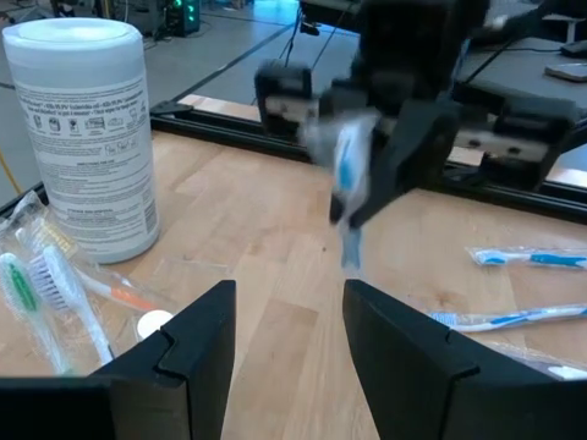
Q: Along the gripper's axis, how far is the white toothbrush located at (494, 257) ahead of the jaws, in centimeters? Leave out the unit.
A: 31.0
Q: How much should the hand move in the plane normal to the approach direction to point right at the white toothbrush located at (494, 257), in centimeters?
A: 26.4 right and 13.2 down
